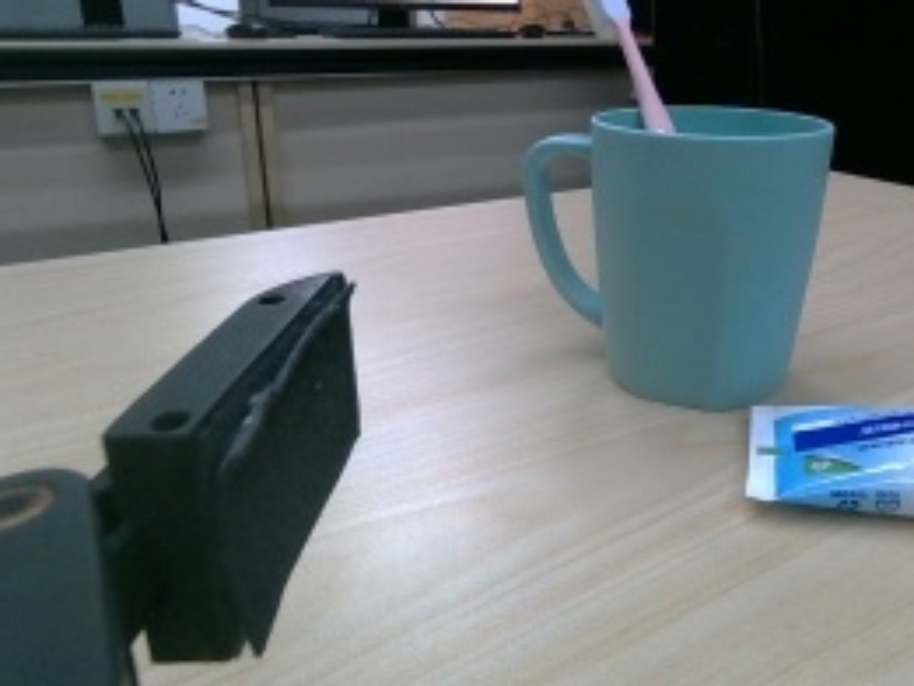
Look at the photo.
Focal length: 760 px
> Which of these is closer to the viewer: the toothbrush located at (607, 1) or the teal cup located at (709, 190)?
The teal cup.
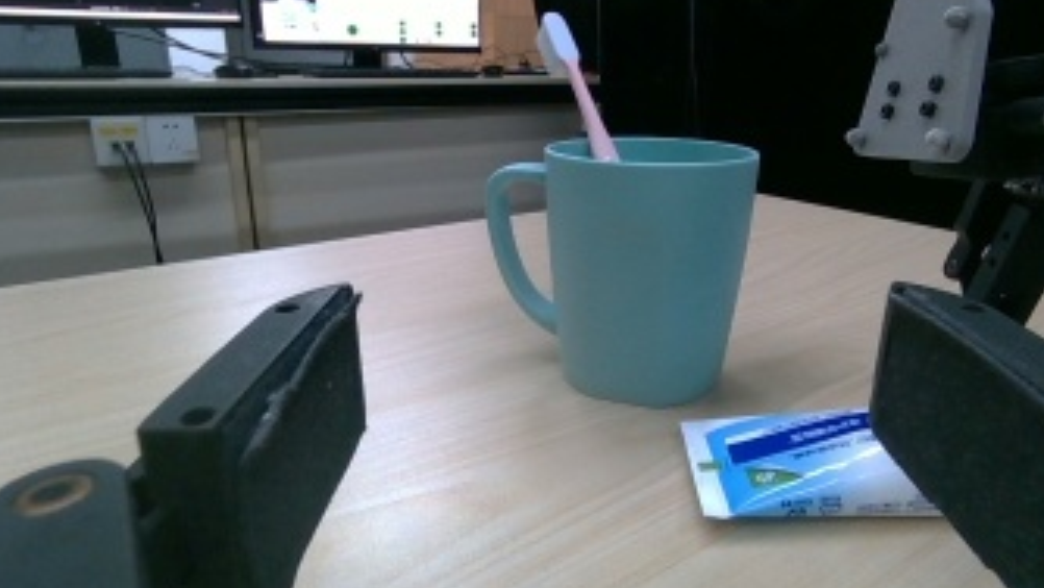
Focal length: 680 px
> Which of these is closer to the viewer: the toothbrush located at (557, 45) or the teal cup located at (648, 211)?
The teal cup.
